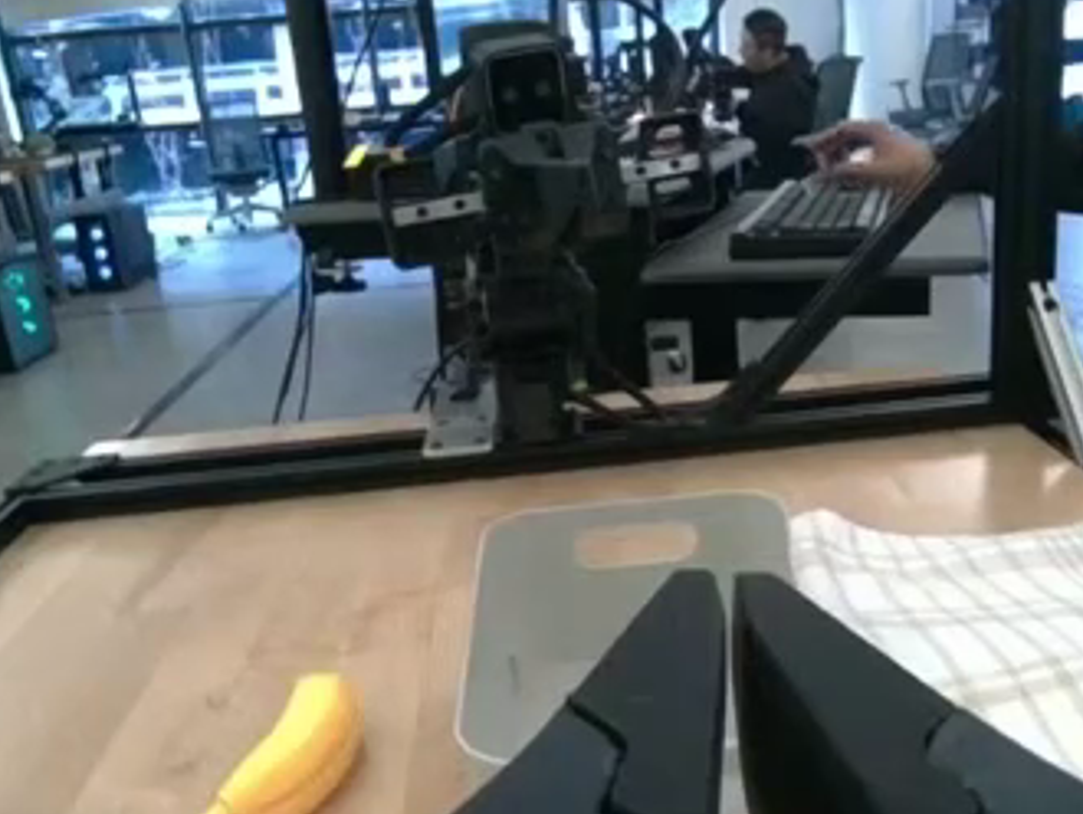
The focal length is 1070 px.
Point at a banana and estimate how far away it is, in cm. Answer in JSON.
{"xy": [287, 776], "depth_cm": 41.0}
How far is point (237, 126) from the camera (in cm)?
480.0
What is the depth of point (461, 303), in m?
0.772
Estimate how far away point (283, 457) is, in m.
0.788
